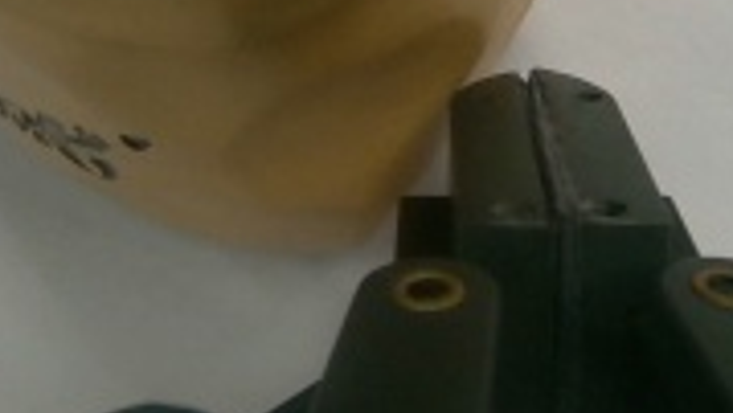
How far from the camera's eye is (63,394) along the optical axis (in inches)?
4.54

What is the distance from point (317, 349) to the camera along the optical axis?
0.375ft

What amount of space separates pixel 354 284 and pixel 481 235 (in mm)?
34

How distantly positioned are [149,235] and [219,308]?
14 mm

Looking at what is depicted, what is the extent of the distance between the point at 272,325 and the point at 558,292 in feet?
0.161

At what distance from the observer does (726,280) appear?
2.79 inches

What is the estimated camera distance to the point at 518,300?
7.8 cm

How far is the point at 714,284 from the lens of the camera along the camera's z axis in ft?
0.232

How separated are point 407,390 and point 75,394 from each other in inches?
2.64

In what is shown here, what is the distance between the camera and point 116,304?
118 mm

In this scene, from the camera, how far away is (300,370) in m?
0.114

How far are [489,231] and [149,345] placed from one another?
56 mm

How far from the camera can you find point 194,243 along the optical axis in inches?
4.75

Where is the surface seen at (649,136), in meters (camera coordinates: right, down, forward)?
(0.040, -0.010, 0.122)

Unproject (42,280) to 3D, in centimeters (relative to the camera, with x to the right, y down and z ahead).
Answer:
(-4.1, 0.9, 12.0)

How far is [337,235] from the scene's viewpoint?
0.101 m

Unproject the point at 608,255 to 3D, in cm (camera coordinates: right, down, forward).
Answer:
(2.1, 0.4, 7.6)
